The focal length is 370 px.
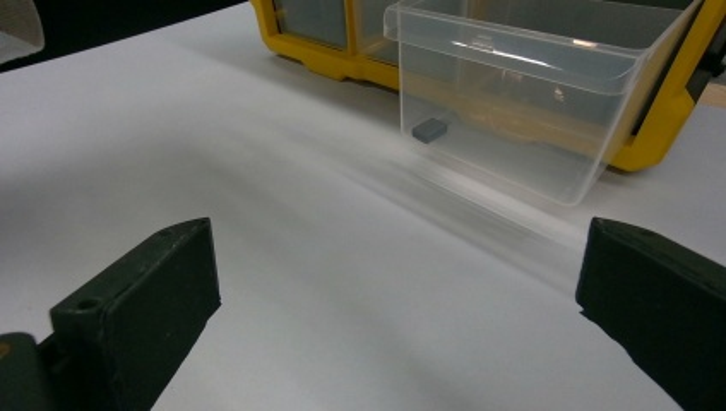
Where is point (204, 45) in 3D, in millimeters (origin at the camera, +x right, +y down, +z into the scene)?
(-206, -209, 483)

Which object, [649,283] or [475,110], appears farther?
[475,110]

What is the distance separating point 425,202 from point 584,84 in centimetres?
11.1

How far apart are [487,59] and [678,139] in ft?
0.643

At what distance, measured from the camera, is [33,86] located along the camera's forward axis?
1.360 ft

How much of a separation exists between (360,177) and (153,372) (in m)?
0.196

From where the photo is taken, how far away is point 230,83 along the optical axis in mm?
385

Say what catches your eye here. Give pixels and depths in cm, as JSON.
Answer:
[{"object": "small dark grey block", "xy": [430, 129], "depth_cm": 22.2}]

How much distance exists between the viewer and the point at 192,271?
80 mm

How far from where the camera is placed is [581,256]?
0.191 meters

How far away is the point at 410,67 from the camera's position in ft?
0.681

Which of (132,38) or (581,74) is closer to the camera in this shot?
(581,74)

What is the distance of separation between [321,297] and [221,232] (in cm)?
8.1

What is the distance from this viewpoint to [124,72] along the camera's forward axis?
430 mm

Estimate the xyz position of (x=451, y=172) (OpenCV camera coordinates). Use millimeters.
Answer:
(60, -22, 251)

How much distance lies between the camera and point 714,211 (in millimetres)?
207

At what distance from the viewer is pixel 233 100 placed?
355 millimetres
